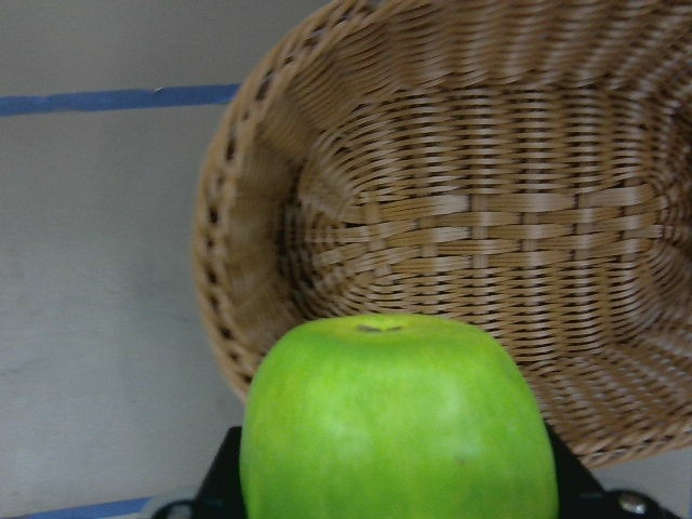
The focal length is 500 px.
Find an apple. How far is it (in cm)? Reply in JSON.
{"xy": [383, 415], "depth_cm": 11.7}
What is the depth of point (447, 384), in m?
0.124
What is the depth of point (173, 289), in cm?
28.7
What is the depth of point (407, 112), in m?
0.282
